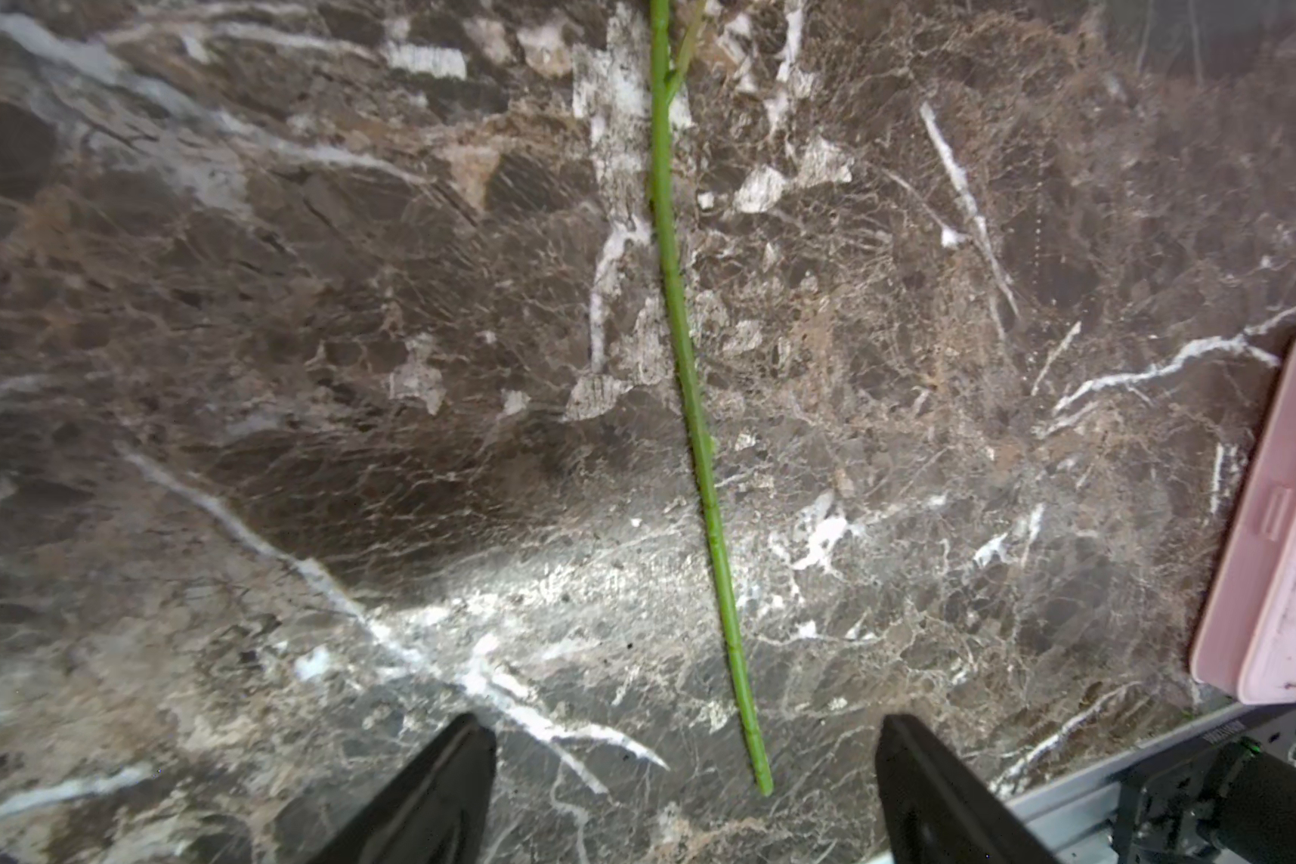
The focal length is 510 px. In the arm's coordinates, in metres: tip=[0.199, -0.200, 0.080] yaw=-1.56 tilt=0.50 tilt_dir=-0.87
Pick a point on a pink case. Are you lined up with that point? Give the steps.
Pink case: pixel (1278, 650)
Spot straight below the gripper: (597, 590)
Error right in the image ≈ 0.371 m
Error up in the image ≈ -0.081 m
Image right, in the arm's axes = (cos(yaw), sin(yaw)) = (cos(-1.56), sin(-1.56)) = (0.011, -1.000)
Image up, in the arm's axes = (-sin(yaw), cos(yaw)) = (1.000, 0.011)
Move = error right · image right + error up · image up = 0.371 · (0.011, -1.000) + (-0.081) · (1.000, 0.011) = (-0.077, -0.372) m
Target = tip + move = (0.199, -0.200) + (-0.077, -0.372) = (0.122, -0.572) m
Length of the move = √((-0.077)² + (-0.372)²) = 0.380 m
Lined up (within 0.02 m)? 0.380 ≥ 0.02, so no
